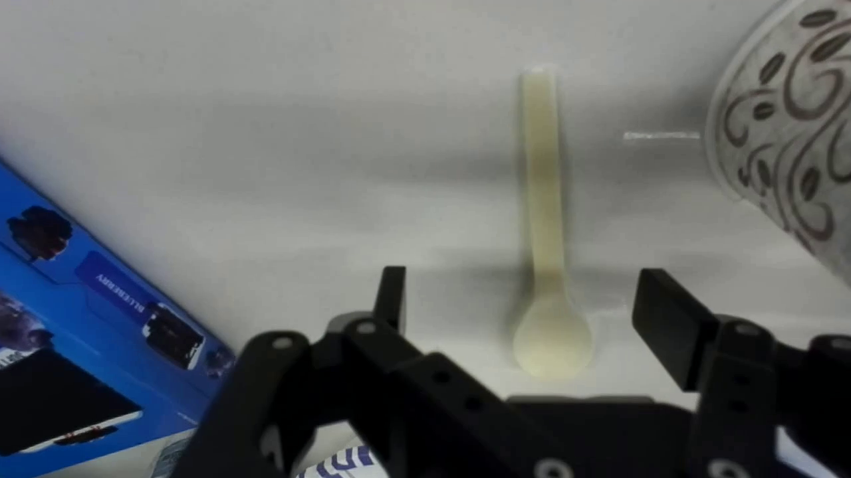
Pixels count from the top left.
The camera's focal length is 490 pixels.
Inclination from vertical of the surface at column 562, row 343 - 88°
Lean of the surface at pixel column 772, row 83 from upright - 6°
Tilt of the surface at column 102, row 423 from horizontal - 2°
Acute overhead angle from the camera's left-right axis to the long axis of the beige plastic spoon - 73°
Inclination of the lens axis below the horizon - 51°
